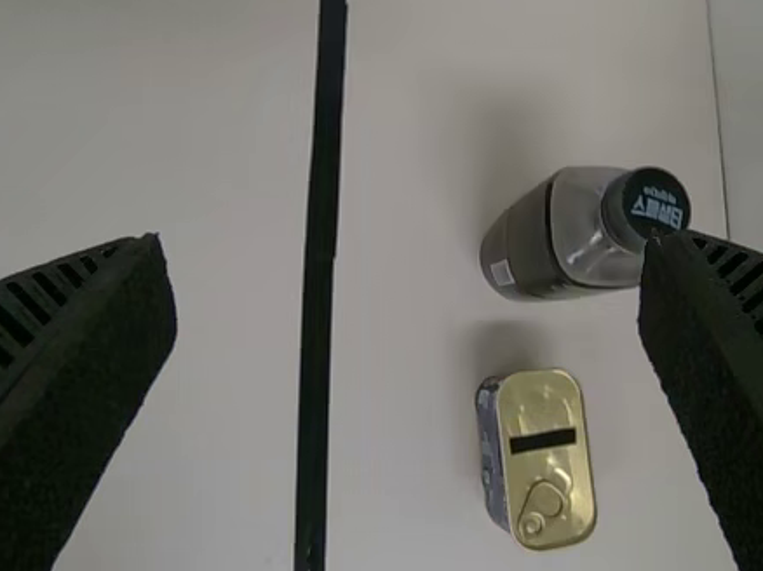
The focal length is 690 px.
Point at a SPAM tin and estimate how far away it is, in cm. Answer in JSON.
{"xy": [549, 462], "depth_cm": 40.1}
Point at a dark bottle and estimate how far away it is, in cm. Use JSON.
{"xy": [532, 246], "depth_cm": 37.4}
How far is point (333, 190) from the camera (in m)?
0.444
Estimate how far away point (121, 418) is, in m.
0.097
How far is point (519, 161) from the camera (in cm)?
49.0
